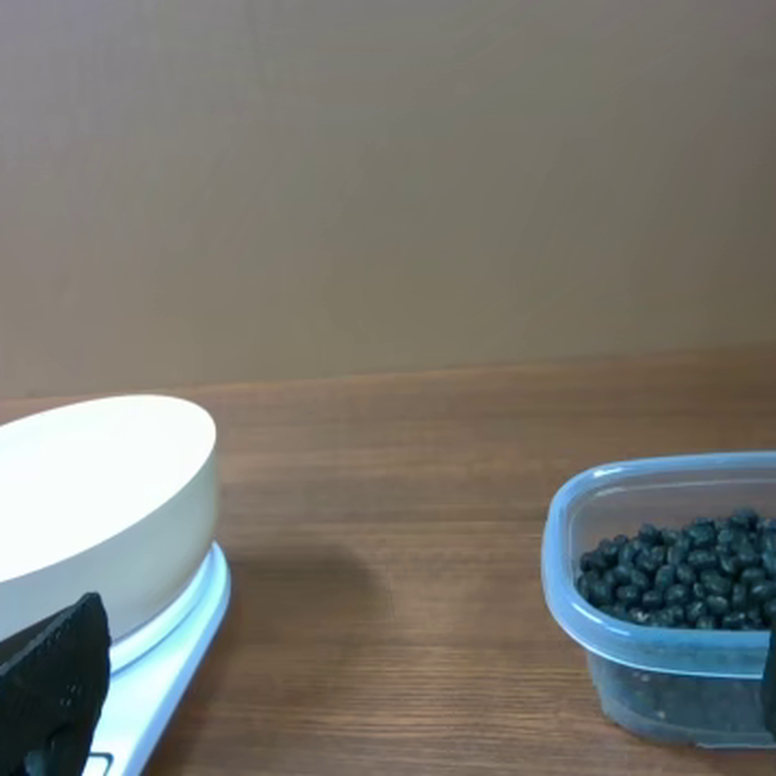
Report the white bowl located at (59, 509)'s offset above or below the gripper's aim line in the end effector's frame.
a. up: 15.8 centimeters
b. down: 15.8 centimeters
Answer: b. down: 15.8 centimeters
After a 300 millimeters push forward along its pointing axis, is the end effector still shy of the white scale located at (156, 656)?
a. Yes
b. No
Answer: b. No
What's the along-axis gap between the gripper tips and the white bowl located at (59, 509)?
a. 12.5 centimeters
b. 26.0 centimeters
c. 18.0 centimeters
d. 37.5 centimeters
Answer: b. 26.0 centimeters
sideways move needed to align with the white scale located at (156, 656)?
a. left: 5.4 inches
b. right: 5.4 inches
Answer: a. left: 5.4 inches
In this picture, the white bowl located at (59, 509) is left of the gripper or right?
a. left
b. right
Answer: a. left
